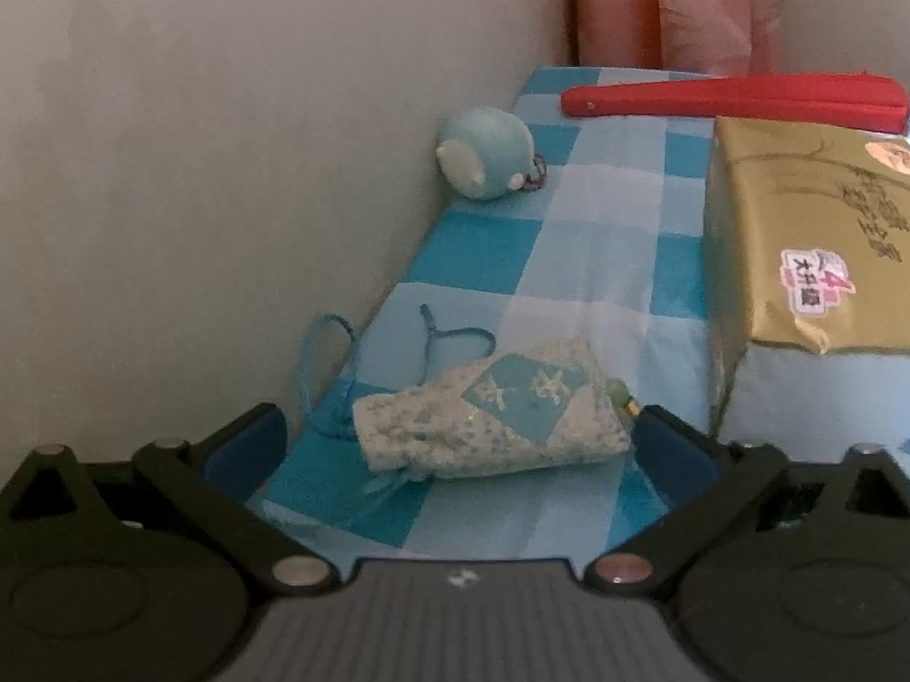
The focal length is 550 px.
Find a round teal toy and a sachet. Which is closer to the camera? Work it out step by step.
Round teal toy: at (487, 152), depth ≈ 25.8 cm
Sachet: at (495, 422), depth ≈ 14.7 cm
Compare the depths: 14.7 < 25.8
Answer: sachet
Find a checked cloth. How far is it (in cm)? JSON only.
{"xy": [616, 242], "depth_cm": 24.2}
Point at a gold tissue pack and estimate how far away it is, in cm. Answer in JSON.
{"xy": [844, 264], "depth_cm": 12.1}
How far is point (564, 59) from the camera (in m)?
0.539
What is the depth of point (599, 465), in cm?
15.7
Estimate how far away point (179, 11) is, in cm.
11.1
